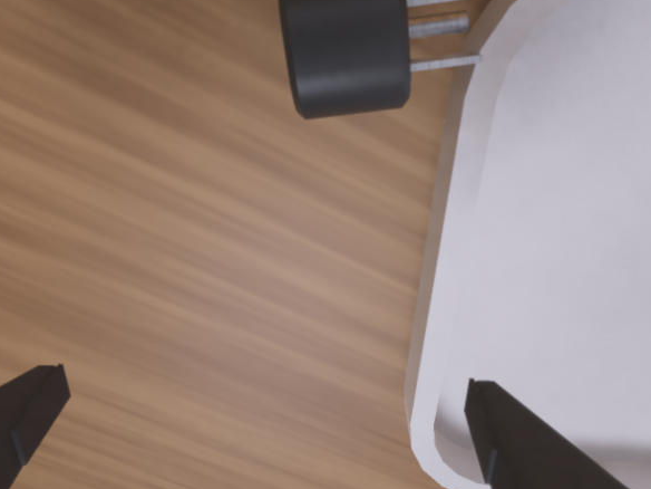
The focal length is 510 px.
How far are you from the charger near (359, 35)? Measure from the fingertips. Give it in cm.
7.0 cm in a straight line.

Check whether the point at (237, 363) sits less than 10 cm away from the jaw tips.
Yep

